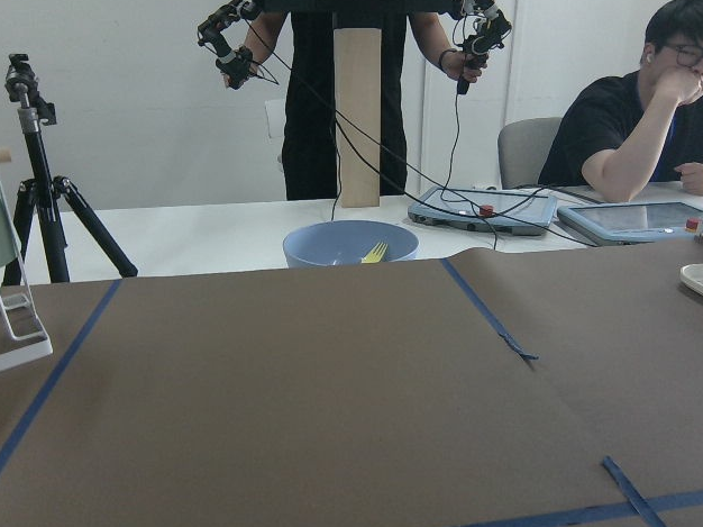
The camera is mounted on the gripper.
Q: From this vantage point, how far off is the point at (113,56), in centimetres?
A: It's 214.0 centimetres away.
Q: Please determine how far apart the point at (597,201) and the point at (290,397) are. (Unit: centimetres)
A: Approximately 106.2 centimetres.
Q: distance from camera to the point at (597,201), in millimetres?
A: It's roughly 1229 millimetres from the lens.
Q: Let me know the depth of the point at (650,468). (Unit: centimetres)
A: About 33.6 centimetres from the camera.
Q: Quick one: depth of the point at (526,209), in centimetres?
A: I'd say 110.1 centimetres.
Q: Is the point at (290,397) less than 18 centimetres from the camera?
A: no
